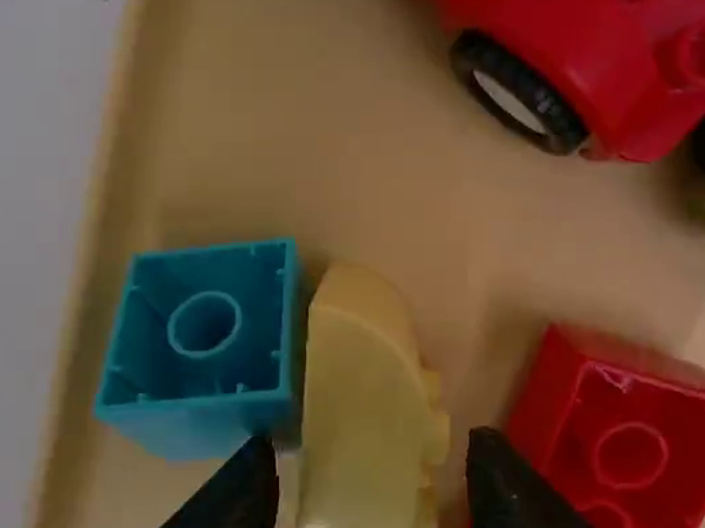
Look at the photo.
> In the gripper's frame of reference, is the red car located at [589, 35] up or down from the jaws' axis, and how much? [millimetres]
70 millimeters up
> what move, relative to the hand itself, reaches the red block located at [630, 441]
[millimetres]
47 millimeters to the right, 1 millimeter up, 3 millimeters forward
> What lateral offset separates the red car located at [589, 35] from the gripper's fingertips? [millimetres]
30 millimeters to the right
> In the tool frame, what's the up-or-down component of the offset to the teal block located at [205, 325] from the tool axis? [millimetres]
23 millimeters up
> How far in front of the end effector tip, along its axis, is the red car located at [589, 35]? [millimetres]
about 9 millimeters
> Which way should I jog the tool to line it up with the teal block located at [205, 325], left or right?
left
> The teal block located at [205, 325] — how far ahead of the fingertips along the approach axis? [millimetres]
about 9 millimeters
